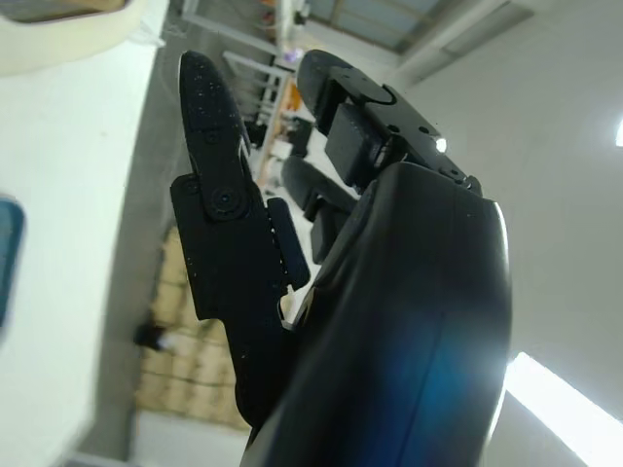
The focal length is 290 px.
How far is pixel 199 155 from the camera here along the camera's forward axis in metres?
0.078
